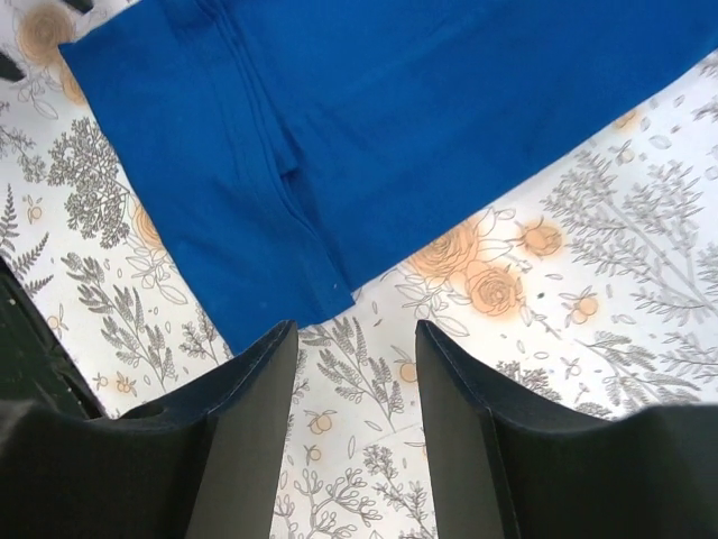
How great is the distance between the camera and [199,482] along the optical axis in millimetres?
61

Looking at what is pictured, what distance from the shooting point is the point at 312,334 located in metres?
0.265

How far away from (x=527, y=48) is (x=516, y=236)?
103 millimetres

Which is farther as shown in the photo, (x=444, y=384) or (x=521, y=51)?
(x=521, y=51)

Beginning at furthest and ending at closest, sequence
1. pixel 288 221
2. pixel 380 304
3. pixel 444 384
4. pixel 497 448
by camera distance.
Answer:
pixel 380 304 → pixel 288 221 → pixel 444 384 → pixel 497 448

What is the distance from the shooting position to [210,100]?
25.6 centimetres

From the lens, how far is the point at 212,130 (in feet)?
0.823

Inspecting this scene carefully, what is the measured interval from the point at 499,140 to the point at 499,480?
0.715 ft

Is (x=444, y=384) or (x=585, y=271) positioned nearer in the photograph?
(x=444, y=384)

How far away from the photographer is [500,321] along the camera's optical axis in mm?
251

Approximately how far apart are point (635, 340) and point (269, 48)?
10.60 inches

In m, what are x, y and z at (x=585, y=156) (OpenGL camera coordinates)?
(0.126, 0.066, -0.244)

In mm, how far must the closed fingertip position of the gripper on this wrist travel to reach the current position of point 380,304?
111

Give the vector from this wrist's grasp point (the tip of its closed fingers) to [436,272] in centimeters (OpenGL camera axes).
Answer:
(4.6, 2.0, -10.6)

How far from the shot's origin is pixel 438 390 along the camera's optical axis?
0.107 metres

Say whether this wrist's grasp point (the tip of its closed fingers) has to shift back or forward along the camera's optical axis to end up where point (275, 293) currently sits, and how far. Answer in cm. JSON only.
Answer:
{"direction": "forward", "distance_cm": 9.9}

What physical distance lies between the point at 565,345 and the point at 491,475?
207 mm

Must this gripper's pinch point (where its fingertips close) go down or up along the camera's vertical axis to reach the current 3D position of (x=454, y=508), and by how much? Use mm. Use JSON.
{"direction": "down", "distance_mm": 28}

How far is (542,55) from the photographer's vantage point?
0.783ft

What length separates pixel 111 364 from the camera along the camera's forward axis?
0.282m

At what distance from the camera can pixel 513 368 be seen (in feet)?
0.821

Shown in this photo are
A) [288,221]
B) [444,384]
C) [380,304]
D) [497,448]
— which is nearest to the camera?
[497,448]

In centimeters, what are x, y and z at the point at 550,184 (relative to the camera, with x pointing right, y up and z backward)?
(10.7, 5.0, -24.7)

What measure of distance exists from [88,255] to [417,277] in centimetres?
21.2

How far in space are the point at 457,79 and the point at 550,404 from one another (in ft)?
0.701

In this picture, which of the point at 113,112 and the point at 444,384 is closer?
the point at 444,384

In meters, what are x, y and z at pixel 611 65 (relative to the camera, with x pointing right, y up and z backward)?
(0.135, 0.112, -0.233)
